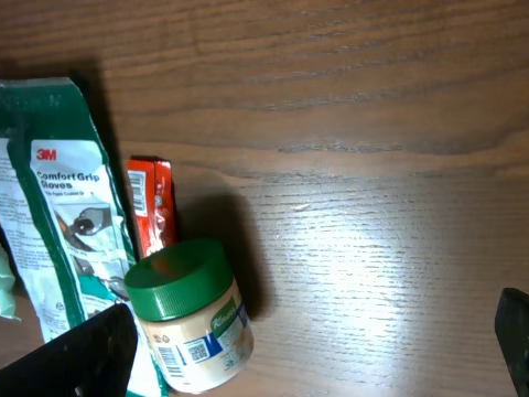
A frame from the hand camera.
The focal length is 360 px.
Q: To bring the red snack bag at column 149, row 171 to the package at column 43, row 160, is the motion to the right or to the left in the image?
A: Left
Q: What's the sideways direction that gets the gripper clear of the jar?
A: Right
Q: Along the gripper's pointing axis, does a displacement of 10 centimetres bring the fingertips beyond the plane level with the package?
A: No
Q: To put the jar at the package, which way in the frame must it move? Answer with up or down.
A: Up
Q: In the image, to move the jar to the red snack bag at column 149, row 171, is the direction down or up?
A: Up
